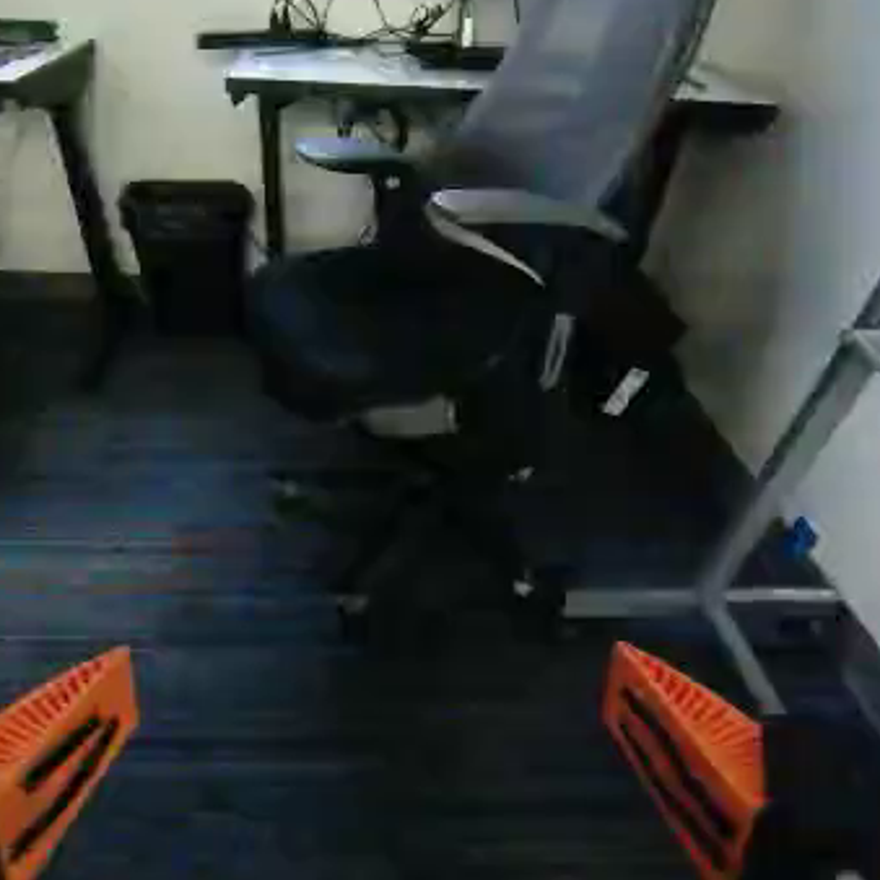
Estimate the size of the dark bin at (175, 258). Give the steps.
True span ≈ 31.6 cm
Edges: (138, 258), (245, 258)
Apparent span = 245 - 138 = 107 px
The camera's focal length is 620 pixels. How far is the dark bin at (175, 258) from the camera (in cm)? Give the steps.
Distance from the camera = focal length · true span / apparent span = 620 · 31.6 / 107 = 183.1 cm
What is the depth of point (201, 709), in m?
1.085
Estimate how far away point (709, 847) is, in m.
0.130
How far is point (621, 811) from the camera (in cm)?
99.0
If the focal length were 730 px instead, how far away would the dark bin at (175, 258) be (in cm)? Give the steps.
Distance from the camera = focal length · true span / apparent span = 730 · 31.6 / 107 = 215.6 cm
